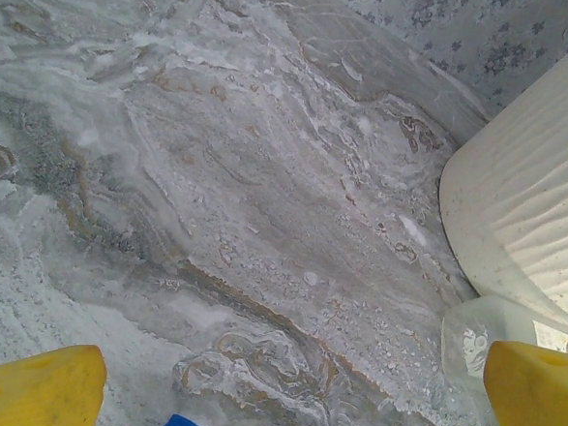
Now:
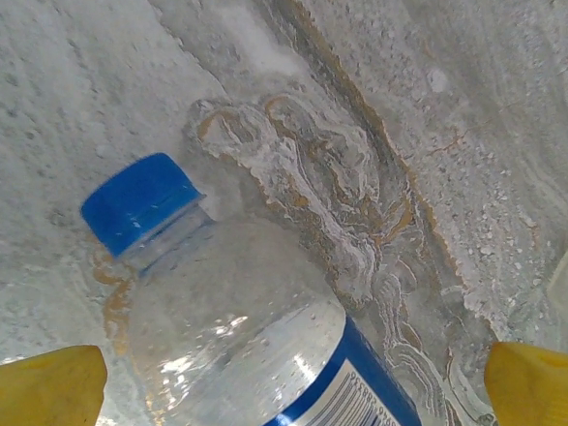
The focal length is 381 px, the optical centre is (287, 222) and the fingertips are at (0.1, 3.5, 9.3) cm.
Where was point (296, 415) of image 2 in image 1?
out of view
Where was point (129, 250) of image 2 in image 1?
out of view
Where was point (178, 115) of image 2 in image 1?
[167, 379]
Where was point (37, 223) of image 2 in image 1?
out of view
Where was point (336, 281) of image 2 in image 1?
out of view
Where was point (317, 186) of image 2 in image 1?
[268, 380]
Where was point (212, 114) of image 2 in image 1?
[187, 368]
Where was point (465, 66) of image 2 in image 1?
[323, 261]
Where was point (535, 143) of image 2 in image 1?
[386, 283]
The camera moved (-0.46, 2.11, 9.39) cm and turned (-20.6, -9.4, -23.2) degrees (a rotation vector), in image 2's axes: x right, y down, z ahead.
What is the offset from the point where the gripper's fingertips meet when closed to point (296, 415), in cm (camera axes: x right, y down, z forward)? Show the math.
Match in image 1: out of view, so can't triangulate
Depth by eye ≈ 9.8 cm
Right of the camera = (x - centre x) * depth / focal length = (296 - 287) * 9.8 / 381 = 0.2 cm
Down from the camera = (y - centre y) * depth / focal length = (415 - 222) * 9.8 / 381 = 5.0 cm
From the fingertips = (right, down, depth) - fingertips = (0.2, 5.0, 9.8) - (0.1, 3.5, 9.3) = (0.1, 1.5, 0.5) cm
Between the fingers? maybe
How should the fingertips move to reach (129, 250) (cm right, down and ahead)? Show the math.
Match in image 1: out of view, so can't triangulate
Depth by eye ≈ 10.4 cm
Right of the camera = (x - centre x) * depth / focal length = (129 - 287) * 10.4 / 381 = -4.3 cm
Down from the camera = (y - centre y) * depth / focal length = (250 - 222) * 10.4 / 381 = 0.8 cm
From the fingertips = (right, down, depth) - fingertips = (-4.3, 0.8, 10.4) - (0.1, 3.5, 9.3) = (-4.4, -2.7, 1.1) cm
Between the fingers? no
